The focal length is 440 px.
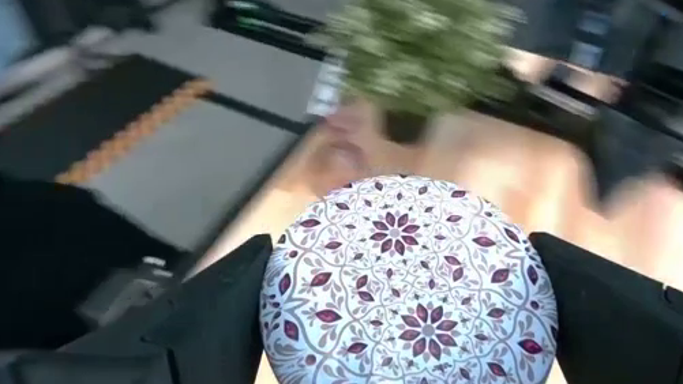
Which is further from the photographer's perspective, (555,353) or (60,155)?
(60,155)

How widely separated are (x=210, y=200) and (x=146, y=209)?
0.209 meters

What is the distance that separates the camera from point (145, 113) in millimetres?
1871

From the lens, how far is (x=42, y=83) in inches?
78.68

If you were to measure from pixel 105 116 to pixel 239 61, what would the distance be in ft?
2.079

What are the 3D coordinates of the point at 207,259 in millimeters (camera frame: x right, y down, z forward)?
(-126, 64, 432)

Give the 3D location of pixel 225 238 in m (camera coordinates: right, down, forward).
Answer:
(-0.113, 0.046, 0.448)

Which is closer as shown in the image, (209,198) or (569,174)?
(569,174)

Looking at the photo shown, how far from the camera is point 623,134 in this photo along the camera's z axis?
13.08 inches

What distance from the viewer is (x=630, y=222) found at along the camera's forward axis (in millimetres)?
464

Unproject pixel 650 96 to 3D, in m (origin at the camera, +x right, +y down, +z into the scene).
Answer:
(0.248, -0.077, 0.338)

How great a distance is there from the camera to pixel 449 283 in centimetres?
8.8

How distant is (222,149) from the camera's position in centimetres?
174.7

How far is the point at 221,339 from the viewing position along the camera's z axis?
0.077 meters

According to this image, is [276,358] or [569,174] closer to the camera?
[276,358]

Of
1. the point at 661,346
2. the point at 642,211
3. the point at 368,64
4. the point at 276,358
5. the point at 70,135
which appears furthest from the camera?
the point at 70,135

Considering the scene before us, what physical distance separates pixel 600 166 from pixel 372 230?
1.055 ft

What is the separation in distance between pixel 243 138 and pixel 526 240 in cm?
176.5

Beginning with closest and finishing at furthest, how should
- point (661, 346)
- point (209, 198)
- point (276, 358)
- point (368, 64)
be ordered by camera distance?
point (661, 346) < point (276, 358) < point (368, 64) < point (209, 198)

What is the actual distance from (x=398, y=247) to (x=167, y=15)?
2.699 meters

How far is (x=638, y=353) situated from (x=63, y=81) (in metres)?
2.372

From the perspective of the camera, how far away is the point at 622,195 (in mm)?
323

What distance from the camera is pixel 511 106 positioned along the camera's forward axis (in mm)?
556
